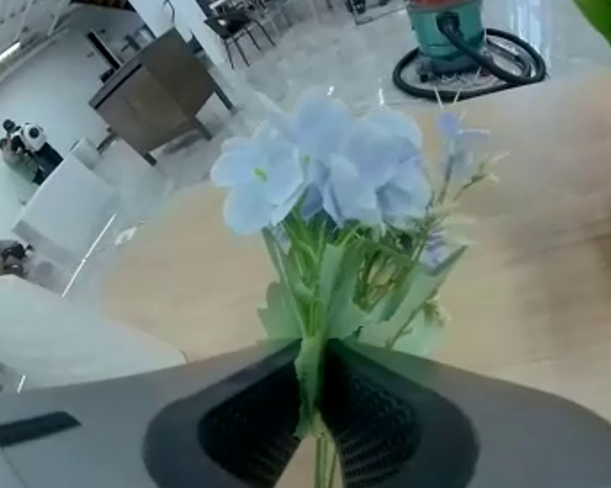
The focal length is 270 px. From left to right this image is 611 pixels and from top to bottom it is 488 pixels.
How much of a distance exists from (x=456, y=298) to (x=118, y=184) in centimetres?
309.4

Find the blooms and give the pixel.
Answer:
(328, 171)

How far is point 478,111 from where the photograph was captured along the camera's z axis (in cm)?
24.1

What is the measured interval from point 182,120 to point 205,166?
435 mm

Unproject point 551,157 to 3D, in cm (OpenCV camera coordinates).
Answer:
(21.9, -7.1, 17.7)

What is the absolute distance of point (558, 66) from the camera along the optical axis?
704mm

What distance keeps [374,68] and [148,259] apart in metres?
1.494

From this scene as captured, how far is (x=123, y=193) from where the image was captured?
2170 mm

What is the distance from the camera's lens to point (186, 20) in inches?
117.66

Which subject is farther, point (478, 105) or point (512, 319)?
point (478, 105)

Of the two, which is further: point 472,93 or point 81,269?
point 81,269

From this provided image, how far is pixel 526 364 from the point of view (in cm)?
13.2

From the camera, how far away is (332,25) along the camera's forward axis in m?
2.094

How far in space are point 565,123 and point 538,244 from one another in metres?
0.147

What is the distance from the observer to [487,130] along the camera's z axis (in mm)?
221

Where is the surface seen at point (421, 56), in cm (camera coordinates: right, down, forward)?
(53.1, -85.6, 98.8)

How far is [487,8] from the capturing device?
3.735 ft
